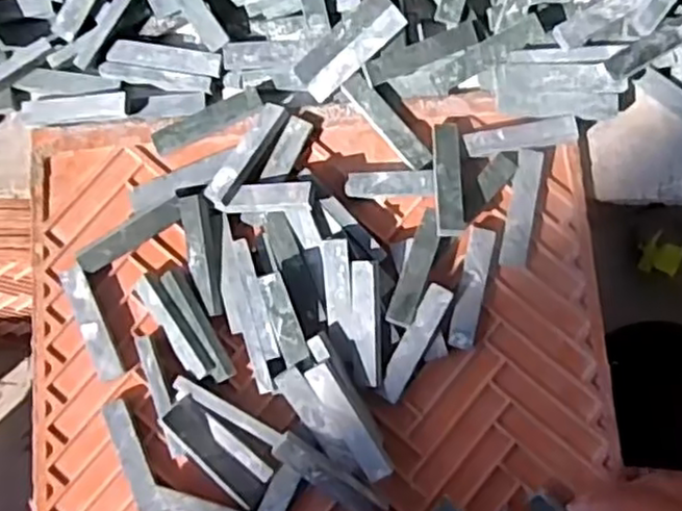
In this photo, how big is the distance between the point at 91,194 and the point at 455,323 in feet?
0.68

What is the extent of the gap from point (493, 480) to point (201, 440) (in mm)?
148

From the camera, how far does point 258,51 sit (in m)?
0.39

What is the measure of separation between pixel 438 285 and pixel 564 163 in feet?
0.32

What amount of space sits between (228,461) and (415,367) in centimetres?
10.5

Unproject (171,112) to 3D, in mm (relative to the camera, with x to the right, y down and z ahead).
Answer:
(-94, -79, 397)

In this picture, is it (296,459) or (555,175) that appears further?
(555,175)

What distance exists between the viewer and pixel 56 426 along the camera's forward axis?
0.37 metres

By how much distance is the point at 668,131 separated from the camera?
39.1 cm

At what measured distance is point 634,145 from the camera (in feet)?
1.28

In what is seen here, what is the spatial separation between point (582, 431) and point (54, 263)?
0.29 meters

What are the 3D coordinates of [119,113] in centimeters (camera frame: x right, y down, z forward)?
(-12.1, -7.7, 39.2)

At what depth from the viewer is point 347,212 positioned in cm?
37.9

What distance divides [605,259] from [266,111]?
0.55 m

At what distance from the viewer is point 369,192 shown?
0.38 metres

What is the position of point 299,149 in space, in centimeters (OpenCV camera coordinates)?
(-2.2, -5.7, 38.8)

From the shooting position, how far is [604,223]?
81.3cm

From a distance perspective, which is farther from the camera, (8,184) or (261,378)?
(8,184)

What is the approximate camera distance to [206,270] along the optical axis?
37.7cm

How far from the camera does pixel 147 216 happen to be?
15.10 inches
